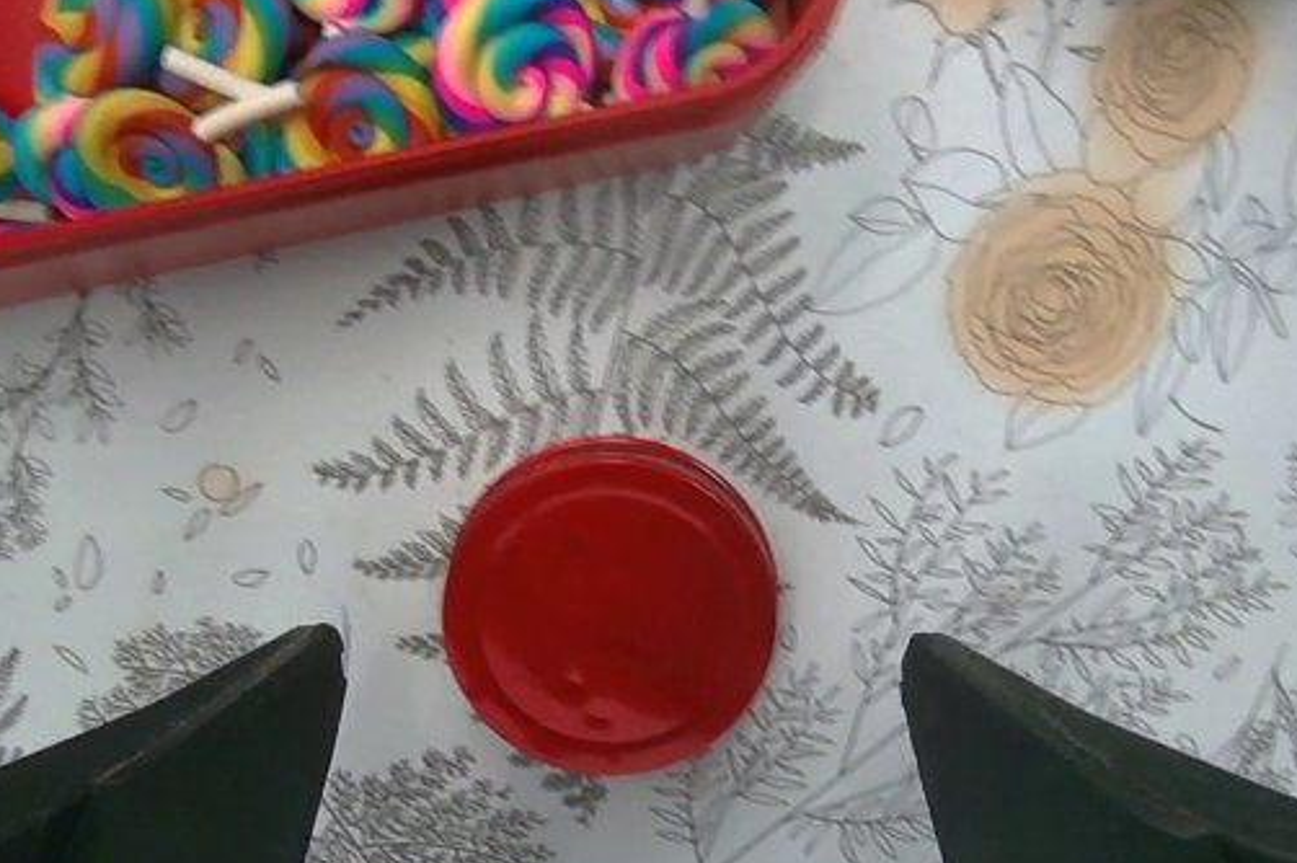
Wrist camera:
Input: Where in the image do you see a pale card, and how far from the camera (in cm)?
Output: There isn't a pale card in this view.
